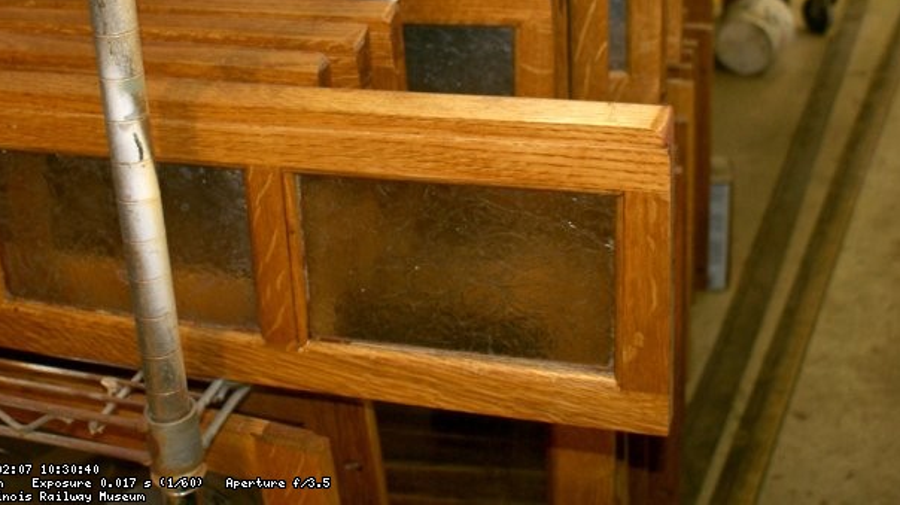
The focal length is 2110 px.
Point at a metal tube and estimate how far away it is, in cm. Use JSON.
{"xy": [124, 93], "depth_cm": 120.3}
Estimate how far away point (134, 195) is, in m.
1.225
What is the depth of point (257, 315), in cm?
137.8
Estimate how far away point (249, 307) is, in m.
1.380
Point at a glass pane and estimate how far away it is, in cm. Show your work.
Position in the image: (459, 268)
Endpoints: (304, 245), (611, 286)
Apparent span = sqrt((611 - 304)^2 + (286 - 245)^2) = 310 px
Real span: about 19.5 cm
Depth = focal length * real span / apparent span = 2110 * 19.5 / 310 = 132.7 cm
